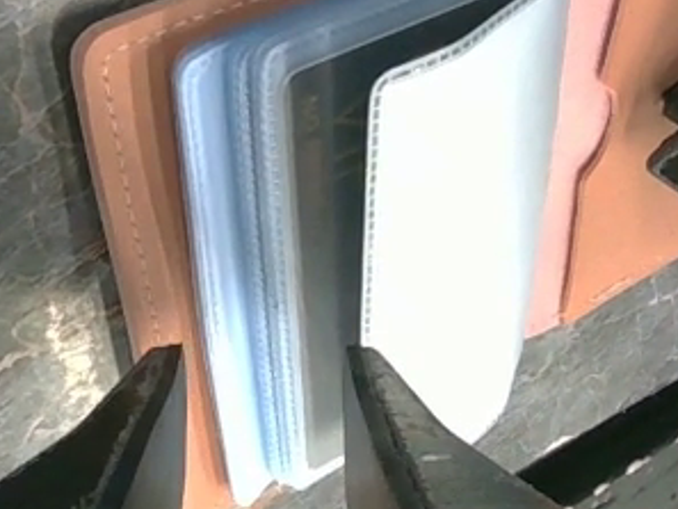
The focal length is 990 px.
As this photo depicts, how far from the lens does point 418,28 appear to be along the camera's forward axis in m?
0.14

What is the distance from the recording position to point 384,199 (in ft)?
0.46

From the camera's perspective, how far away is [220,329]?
0.503ft

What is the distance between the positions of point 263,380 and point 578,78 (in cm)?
8.3

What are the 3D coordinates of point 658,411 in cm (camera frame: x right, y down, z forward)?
(10.3, 5.1, 32.8)

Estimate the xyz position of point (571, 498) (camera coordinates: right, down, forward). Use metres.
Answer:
(0.071, 0.075, 0.309)

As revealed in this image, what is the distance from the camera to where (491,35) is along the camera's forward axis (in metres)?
0.14

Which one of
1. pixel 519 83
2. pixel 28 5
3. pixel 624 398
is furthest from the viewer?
pixel 624 398

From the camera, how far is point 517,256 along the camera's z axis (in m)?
0.17

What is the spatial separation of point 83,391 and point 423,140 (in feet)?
0.23

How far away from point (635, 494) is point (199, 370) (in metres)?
0.22

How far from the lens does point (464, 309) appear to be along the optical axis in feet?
0.56

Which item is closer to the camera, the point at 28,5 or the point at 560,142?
the point at 28,5

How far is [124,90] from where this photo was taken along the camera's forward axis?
0.13 metres

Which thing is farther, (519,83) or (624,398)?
(624,398)

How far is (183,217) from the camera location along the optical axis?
0.470 feet

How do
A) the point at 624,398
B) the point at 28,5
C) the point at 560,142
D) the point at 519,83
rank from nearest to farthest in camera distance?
1. the point at 28,5
2. the point at 519,83
3. the point at 560,142
4. the point at 624,398

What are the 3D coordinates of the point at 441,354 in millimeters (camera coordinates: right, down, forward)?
(18, 18, 175)

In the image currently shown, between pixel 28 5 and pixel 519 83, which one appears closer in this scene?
pixel 28 5

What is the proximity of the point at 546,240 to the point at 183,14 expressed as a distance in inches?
4.31

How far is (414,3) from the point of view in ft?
0.44

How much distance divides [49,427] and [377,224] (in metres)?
0.07
